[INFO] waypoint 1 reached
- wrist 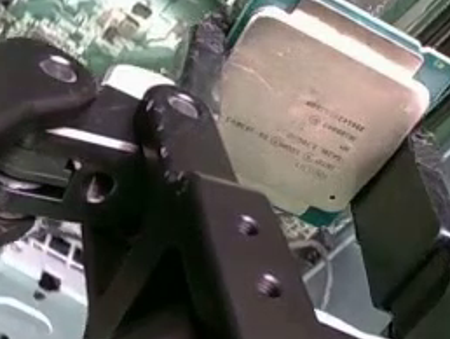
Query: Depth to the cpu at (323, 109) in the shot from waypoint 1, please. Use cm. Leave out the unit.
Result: 14
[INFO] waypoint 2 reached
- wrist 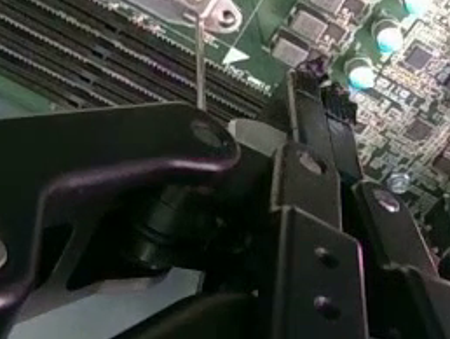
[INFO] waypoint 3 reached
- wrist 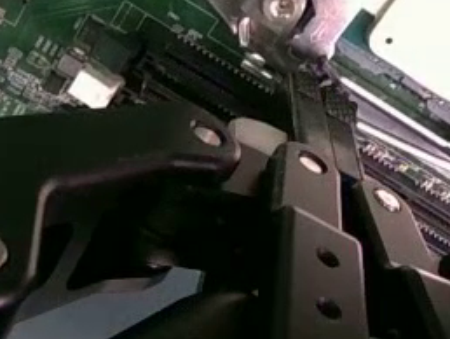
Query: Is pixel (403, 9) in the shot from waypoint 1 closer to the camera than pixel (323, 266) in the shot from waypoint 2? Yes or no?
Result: no
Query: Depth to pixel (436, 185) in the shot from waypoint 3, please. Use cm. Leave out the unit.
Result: 17
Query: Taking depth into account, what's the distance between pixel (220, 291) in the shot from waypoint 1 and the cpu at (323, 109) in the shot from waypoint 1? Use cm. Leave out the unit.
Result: 8
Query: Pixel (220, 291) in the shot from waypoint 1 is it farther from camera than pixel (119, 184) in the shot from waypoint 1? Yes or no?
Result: no
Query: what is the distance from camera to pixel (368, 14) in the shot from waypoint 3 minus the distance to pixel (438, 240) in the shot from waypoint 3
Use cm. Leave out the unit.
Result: -3
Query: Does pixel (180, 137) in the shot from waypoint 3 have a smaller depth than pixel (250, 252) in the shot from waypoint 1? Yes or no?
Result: no
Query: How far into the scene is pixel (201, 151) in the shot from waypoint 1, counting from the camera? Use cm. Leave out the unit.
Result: 10
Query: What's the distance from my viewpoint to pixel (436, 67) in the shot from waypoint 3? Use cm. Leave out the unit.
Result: 15
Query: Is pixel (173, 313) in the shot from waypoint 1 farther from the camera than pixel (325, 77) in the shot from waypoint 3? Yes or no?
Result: no
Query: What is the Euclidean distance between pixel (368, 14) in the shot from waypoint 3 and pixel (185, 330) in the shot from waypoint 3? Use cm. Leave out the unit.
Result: 9
